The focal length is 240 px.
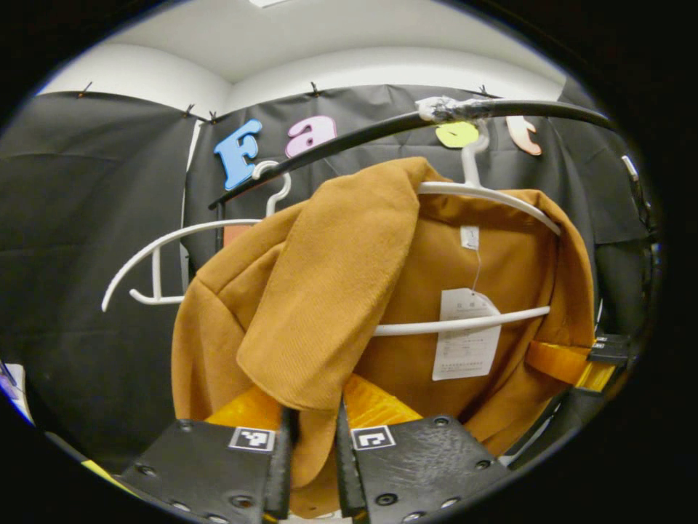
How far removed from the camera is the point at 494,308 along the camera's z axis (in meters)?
0.143

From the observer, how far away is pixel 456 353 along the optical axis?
0.485ft

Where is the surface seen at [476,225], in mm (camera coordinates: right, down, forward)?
(89, -28, 142)

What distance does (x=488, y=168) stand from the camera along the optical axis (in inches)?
24.42

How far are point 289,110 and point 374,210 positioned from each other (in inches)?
37.66

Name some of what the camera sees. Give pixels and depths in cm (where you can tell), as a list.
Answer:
- brown corduroy jacket (342,291): 9.1 cm
- white paper tag (466,335): 14.6 cm
- white hanger (487,193)
- black rail (503,109)

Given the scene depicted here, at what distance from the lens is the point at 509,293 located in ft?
0.471

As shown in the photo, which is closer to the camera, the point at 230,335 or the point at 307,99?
the point at 230,335

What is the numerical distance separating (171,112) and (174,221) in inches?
24.71

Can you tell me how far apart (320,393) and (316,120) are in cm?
93.2

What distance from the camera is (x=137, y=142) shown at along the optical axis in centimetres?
49.7

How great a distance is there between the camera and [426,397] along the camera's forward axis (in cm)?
14.6

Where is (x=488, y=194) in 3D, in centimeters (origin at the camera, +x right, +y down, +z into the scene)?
(9.0, -4.8, 12.3)

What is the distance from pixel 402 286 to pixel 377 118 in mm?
819

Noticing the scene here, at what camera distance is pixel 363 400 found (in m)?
0.089

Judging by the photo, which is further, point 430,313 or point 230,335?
point 430,313

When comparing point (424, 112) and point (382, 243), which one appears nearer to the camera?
point (382, 243)

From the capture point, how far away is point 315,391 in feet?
0.257
